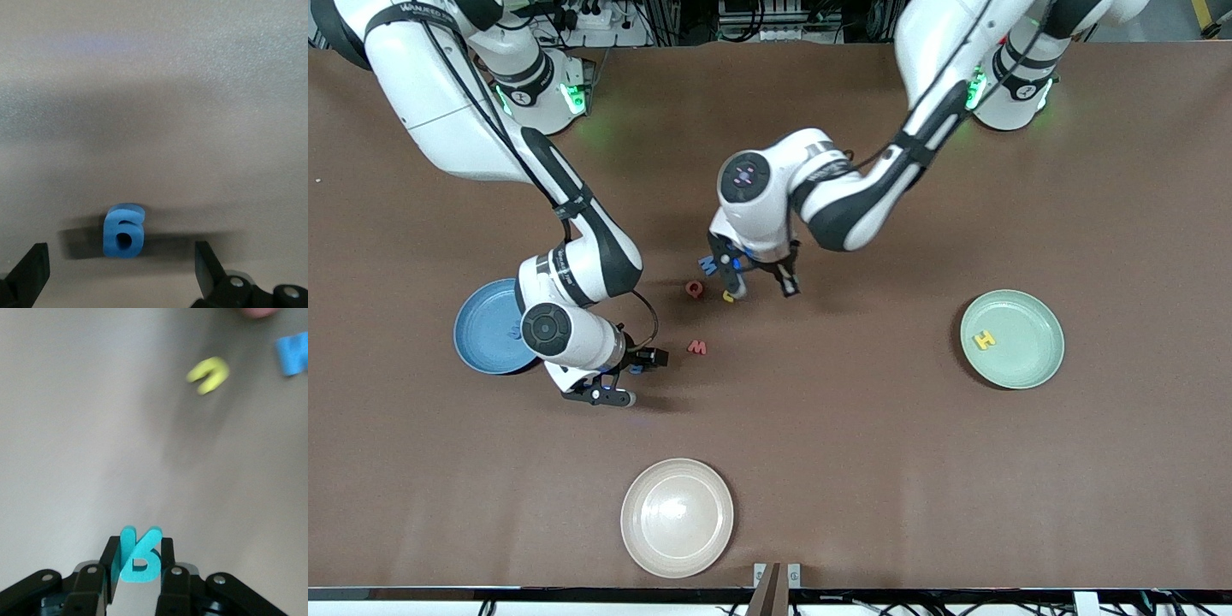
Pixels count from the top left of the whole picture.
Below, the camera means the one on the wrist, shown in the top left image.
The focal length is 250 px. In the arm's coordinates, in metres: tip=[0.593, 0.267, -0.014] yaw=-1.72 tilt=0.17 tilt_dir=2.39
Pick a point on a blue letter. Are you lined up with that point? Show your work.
Blue letter: at (123, 232)
Spot straight below the gripper: (122, 245)
Error right in the image ≈ 0.004 m
Error up in the image ≈ 0.021 m
Image right, in the arm's axes = (cos(yaw), sin(yaw)) = (cos(-1.72), sin(-1.72)) = (-0.149, -0.989)
Image up, in the arm's axes = (-sin(yaw), cos(yaw)) = (0.989, -0.149)
Move = error right * image right + error up * image up = 0.004 * (-0.149, -0.989) + 0.021 * (0.989, -0.149) = (0.020, -0.007) m
Target = tip + move = (0.593, 0.267) + (0.020, -0.007) = (0.613, 0.260) m
Length of the move = sqrt(0.020^2 + (-0.007)^2) = 0.021 m
Lined up (within 0.02 m)? 0.021 >= 0.02, so no
